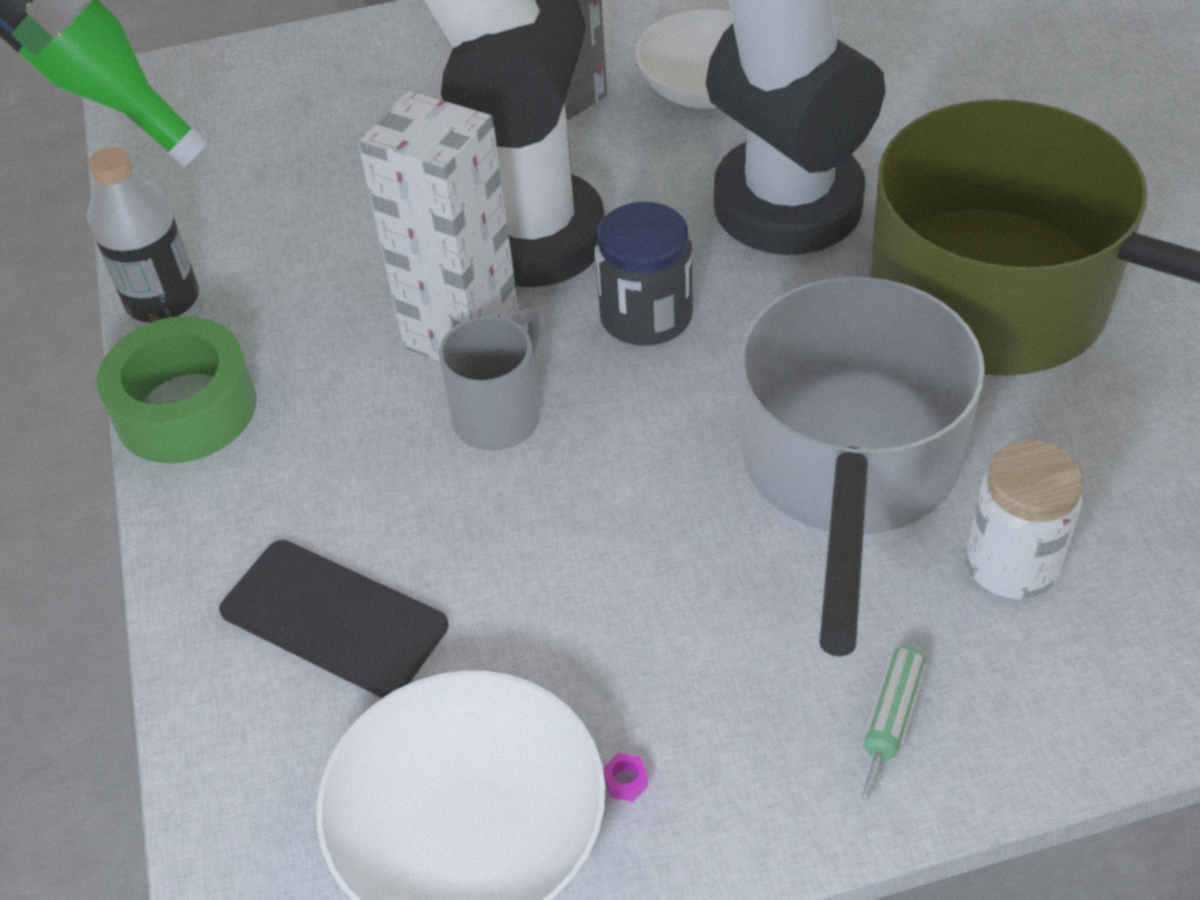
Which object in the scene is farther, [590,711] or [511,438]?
[511,438]

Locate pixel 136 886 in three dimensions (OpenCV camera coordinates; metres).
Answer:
(-0.491, 0.462, 1.565)

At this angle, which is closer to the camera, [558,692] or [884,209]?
[558,692]

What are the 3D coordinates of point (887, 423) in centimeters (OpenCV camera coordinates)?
(21.8, -2.0, 112.2)

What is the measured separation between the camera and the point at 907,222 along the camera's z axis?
49.48 inches

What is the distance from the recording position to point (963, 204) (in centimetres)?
126.6

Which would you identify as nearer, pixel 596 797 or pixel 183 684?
pixel 596 797

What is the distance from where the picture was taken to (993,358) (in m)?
1.138

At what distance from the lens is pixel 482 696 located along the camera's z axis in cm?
95.3

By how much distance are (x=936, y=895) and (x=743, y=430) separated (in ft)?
2.239

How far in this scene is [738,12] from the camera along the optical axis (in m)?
1.101

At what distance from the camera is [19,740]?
66.39 inches

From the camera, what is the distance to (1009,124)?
1.203m

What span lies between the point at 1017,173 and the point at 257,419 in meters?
0.657

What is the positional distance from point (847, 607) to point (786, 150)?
438 millimetres

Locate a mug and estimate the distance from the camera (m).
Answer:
(497, 400), 1.088 m

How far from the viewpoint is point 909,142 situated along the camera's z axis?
3.892ft

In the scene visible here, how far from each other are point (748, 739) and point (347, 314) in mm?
511
